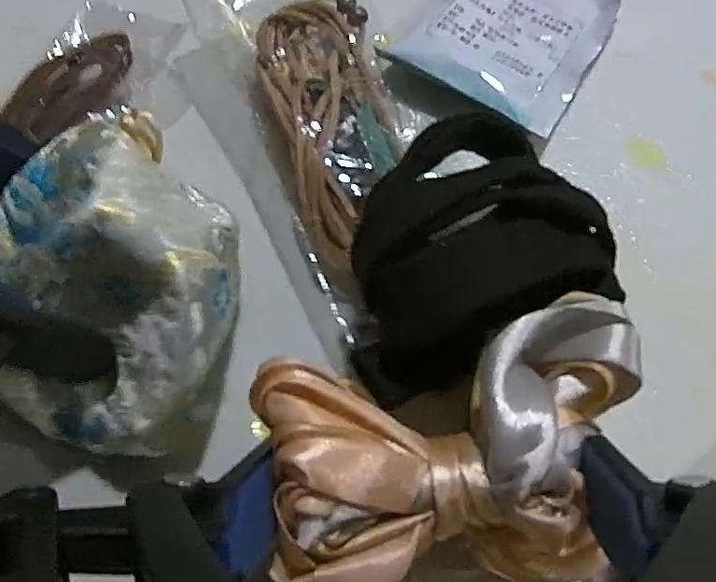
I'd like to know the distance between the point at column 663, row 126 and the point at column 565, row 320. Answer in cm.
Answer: 14.7cm.
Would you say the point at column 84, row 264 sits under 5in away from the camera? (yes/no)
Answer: No.
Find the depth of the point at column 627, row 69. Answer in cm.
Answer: 25.7cm.
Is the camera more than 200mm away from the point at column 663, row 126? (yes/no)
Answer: Yes.
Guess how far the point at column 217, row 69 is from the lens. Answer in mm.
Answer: 260mm.
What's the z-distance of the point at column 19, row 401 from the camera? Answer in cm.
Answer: 16.7cm.
